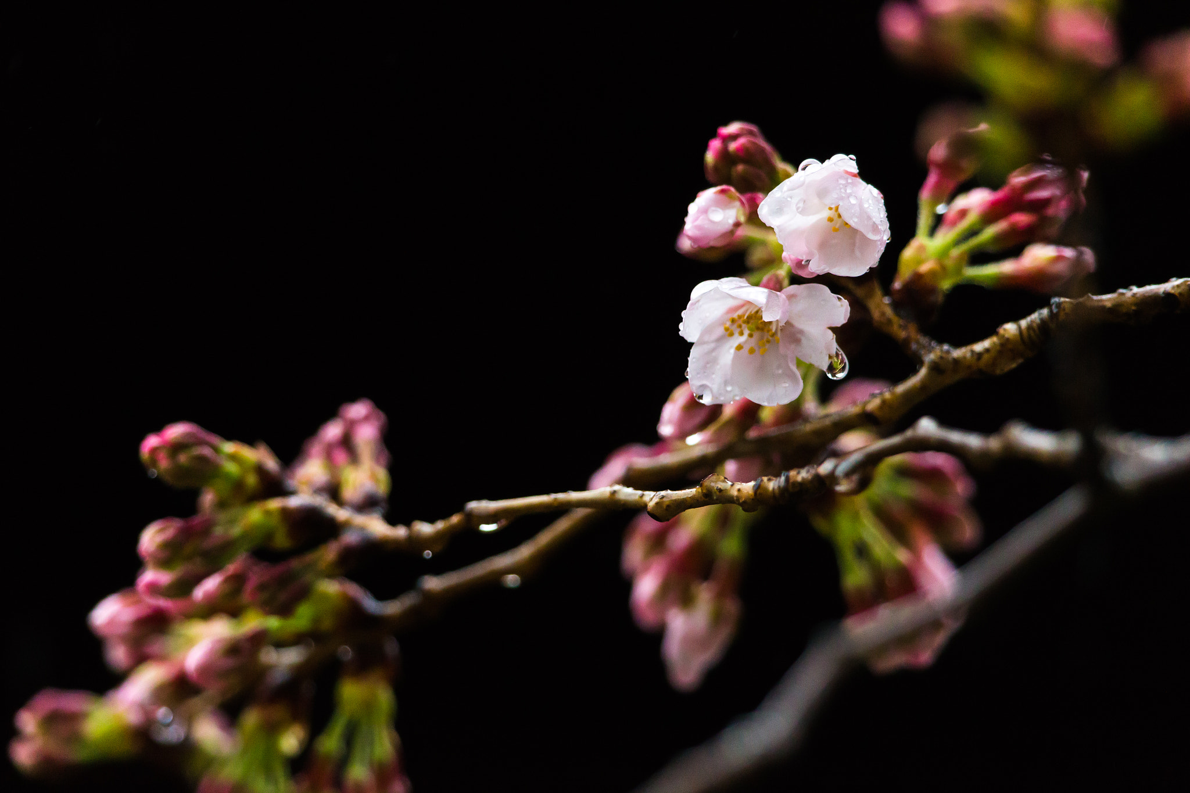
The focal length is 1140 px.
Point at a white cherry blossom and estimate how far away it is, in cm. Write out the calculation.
Pixel: (758, 339)
Edges: (690, 353), (846, 319)
Span in pixels = √((846 − 690)² + (353 − 319)²) = 160 px
Real span ≈ 2.4 cm
Depth = focal length × real span / span in pixels = 1140 × 2.4 / 160 = 17.1 cm
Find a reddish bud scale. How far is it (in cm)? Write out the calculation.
Pixel: (742, 160)
Edges: (708, 143), (783, 177)
Span in pixels = √((783 − 708)² + (177 − 143)²) = 82 px
Real span ≈ 1.3 cm
Depth = focal length × real span / span in pixels = 1140 × 1.3 / 82 = 18.1 cm
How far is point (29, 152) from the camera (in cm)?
26.3
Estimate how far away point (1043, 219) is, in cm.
19.1
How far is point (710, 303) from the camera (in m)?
0.169
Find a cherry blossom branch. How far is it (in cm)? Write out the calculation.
Pixel: (798, 478)
Edges: (469, 516), (1078, 440)
Span in pixels = √((1078 − 469)² + (516 − 440)²) = 614 px
Real span ≈ 8.9 cm
Depth = focal length × real span / span in pixels = 1140 × 8.9 / 614 = 16.5 cm
